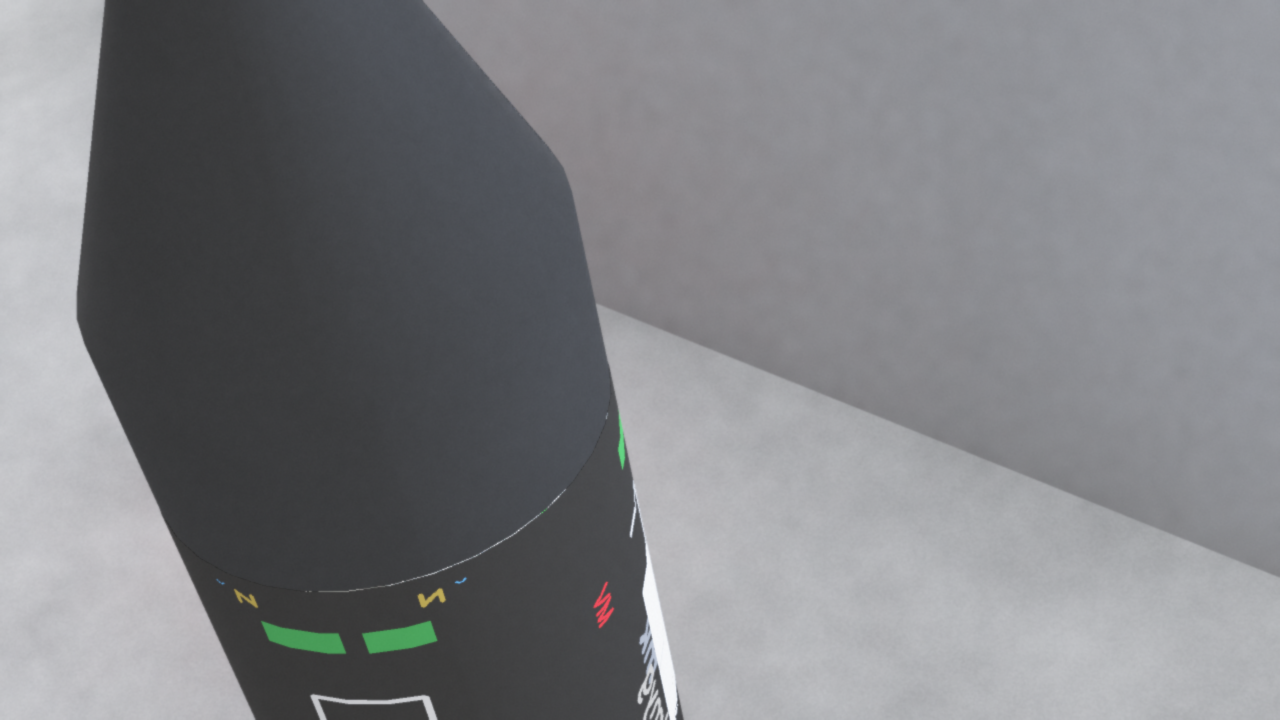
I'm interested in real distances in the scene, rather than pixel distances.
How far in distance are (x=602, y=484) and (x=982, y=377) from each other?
192 mm

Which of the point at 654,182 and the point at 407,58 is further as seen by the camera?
the point at 654,182

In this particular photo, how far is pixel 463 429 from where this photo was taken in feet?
0.871

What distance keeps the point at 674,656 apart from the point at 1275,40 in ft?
0.652

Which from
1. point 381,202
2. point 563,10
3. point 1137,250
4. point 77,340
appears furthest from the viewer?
point 77,340

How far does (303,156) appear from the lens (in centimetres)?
24.4

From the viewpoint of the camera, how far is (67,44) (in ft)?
2.346

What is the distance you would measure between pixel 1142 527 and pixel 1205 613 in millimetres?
30

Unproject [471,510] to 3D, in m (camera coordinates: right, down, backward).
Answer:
(-0.025, 0.022, -0.275)

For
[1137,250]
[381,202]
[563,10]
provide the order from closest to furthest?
[381,202], [1137,250], [563,10]

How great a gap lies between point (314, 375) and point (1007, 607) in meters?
0.243

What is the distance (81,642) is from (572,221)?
0.263 meters

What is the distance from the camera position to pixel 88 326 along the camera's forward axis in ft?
0.887

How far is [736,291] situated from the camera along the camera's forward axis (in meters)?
0.509

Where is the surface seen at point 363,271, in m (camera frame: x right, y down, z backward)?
(-0.037, -0.012, -0.250)

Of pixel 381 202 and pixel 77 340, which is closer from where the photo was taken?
pixel 381 202

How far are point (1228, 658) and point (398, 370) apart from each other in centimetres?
25.0

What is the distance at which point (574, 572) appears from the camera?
0.298 meters

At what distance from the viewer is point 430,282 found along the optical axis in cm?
25.5

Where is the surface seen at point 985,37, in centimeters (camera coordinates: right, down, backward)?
(7.3, -6.8, -39.9)

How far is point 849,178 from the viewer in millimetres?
453

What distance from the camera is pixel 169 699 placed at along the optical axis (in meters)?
0.466

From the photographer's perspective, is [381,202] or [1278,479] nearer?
[381,202]
